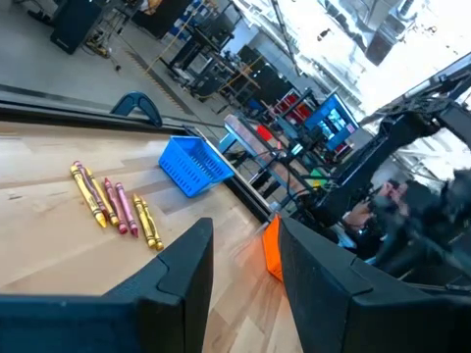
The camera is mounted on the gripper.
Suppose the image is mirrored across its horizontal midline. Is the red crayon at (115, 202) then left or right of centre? left
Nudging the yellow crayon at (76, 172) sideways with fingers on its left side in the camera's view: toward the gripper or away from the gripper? toward the gripper
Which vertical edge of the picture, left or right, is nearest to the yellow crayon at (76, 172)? left
